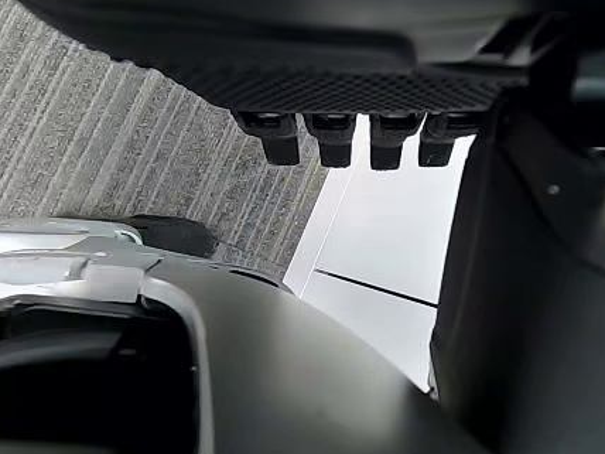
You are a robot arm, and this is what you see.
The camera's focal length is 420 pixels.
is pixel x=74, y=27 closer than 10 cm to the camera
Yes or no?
Yes
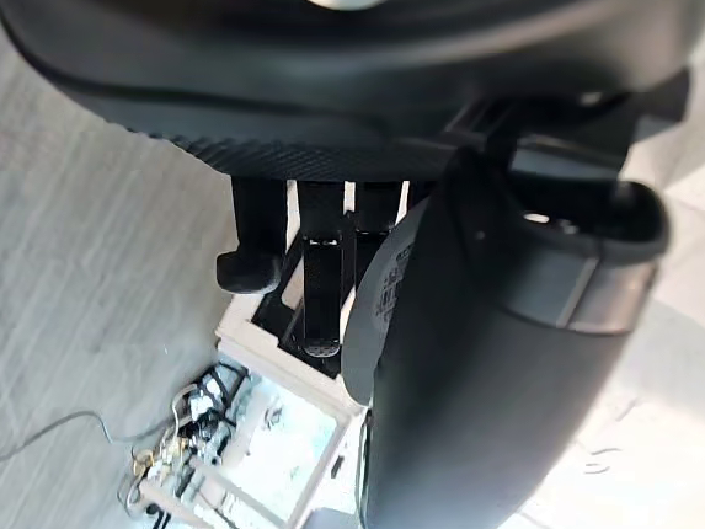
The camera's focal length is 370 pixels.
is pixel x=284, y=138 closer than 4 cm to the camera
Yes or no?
No
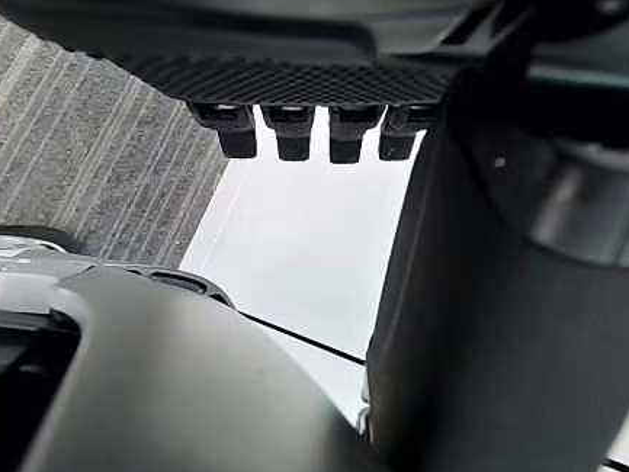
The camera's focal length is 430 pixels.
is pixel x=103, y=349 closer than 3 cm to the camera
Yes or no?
No
